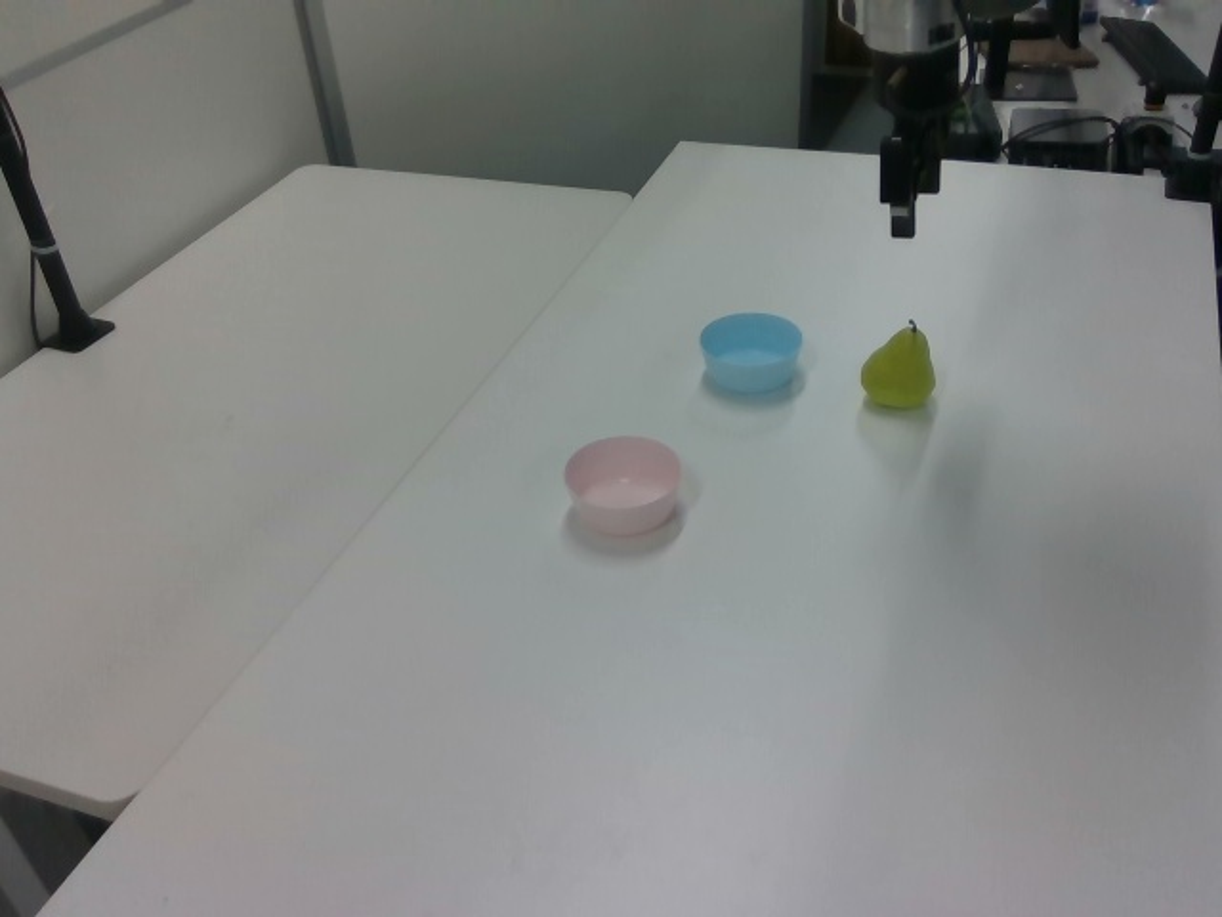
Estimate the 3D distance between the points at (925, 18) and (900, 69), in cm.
5.1
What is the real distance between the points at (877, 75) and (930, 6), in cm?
8.2
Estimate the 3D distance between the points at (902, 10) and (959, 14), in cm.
5.2
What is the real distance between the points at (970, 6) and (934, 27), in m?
0.103
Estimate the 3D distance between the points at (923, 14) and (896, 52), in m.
0.038
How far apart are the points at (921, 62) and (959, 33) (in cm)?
3.7
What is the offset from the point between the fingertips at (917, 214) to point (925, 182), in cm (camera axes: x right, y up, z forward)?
1.4, 3.7, 2.3
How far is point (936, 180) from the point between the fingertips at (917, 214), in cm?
4.7
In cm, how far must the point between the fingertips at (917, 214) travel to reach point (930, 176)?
4.7
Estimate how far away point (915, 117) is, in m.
1.023
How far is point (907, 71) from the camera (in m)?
1.017
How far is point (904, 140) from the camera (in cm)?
102.0
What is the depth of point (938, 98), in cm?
101.4
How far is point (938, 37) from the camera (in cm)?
97.6
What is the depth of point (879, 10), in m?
0.978
